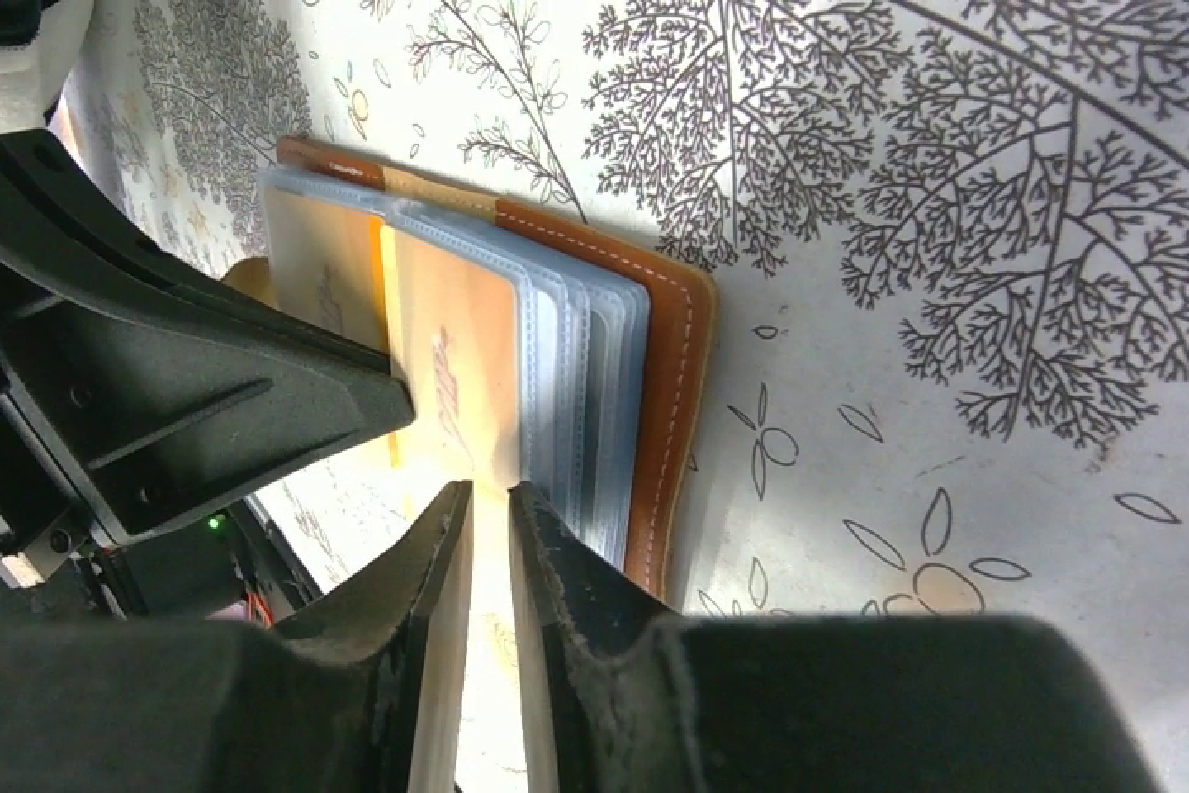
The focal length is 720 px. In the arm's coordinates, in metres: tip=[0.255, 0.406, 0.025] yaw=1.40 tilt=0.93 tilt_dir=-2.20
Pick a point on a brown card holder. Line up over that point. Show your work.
Brown card holder: at (681, 288)
Where the gripper would land: (567, 454)
Gap right in the image ~ 0.028 m
Gap up in the image ~ 0.048 m
Image right, in the arm's axes = (cos(yaw), sin(yaw)) = (cos(1.40), sin(1.40)) = (0.170, 0.985)
Image up, in the arm's axes = (-sin(yaw), cos(yaw)) = (-0.985, 0.170)
Move = gap right * image right + gap up * image up = 0.028 * (0.170, 0.985) + 0.048 * (-0.985, 0.170) = (-0.043, 0.036) m
Target = tip + move = (0.255, 0.406) + (-0.043, 0.036) = (0.212, 0.442) m
Distance to move = sqrt((-0.043)**2 + 0.036**2) = 0.056 m
Already lined up (within 0.02 m)? 0.056 >= 0.02, so no
